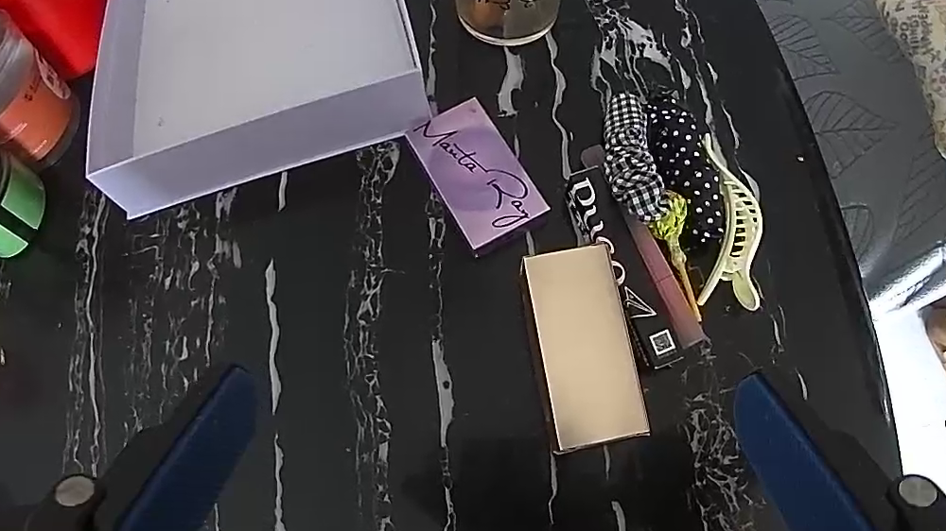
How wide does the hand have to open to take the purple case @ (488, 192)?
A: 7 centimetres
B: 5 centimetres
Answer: B
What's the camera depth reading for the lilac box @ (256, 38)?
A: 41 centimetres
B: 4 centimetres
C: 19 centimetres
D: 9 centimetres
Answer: A
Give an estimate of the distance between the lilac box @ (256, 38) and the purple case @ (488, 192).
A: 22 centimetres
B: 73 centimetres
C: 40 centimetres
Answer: A
